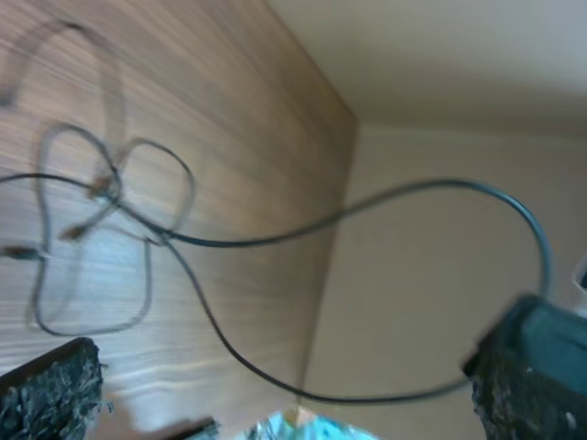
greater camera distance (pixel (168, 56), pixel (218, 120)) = Pixel (218, 120).
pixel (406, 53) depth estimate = 72.5 cm.
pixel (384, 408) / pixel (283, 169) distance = 62.9 cm.
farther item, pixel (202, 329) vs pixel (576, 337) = Pixel (202, 329).
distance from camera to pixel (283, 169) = 79.7 cm.
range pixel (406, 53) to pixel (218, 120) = 37.5 cm.
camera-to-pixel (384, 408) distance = 95.5 cm.
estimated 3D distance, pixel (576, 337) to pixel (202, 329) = 56.3 cm.
